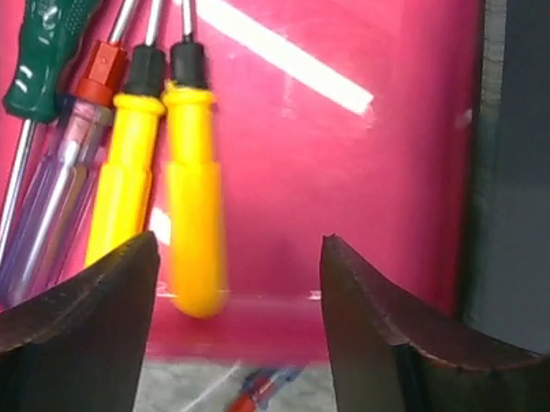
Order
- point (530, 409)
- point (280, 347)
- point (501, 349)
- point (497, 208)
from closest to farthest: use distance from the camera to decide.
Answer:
1. point (530, 409)
2. point (501, 349)
3. point (497, 208)
4. point (280, 347)

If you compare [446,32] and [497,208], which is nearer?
[497,208]

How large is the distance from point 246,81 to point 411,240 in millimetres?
86

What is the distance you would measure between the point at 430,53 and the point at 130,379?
5.94 inches

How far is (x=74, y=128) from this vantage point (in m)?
0.188

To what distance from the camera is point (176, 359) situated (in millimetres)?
184

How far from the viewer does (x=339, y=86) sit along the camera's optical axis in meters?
0.201

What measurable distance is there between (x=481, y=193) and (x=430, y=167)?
4.1 centimetres

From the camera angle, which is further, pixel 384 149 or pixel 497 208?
pixel 384 149

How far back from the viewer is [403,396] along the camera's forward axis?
66mm

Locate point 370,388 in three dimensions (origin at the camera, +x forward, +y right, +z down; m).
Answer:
(0.086, 0.015, 0.028)

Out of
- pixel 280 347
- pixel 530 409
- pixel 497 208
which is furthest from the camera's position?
pixel 280 347

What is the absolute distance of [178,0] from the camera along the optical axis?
0.629 ft

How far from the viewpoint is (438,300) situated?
0.185 meters

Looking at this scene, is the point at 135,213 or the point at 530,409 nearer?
the point at 530,409

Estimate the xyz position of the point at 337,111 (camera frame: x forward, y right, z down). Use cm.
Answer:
(20.2, 2.3, -3.6)

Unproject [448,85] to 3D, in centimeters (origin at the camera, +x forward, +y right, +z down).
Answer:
(19.0, 6.1, -4.3)

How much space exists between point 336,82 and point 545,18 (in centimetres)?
7.1

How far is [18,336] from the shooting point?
0.078m

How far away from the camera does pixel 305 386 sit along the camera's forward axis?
1.172 ft

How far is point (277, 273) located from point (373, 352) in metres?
0.124

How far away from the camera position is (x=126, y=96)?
0.612 ft

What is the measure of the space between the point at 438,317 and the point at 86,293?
0.205ft
